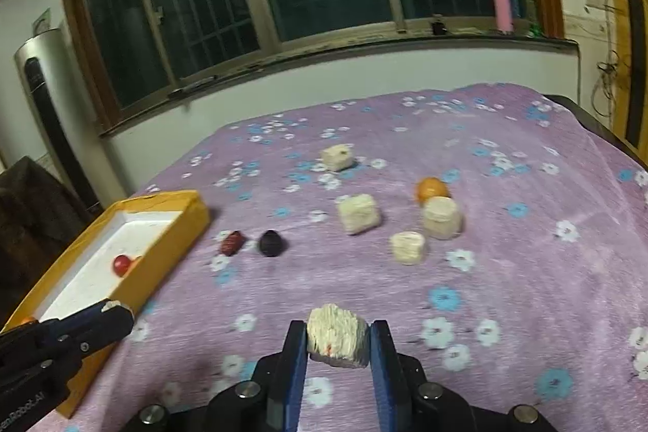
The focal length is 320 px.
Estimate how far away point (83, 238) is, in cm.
37.7
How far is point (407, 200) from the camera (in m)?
0.312
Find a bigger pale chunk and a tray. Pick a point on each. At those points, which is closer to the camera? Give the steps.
Bigger pale chunk: at (338, 335), depth ≈ 10.5 cm
Tray: at (170, 242), depth ≈ 30.9 cm
Compare the depths: 10.5 < 30.9
Answer: bigger pale chunk
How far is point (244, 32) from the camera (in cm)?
129.2
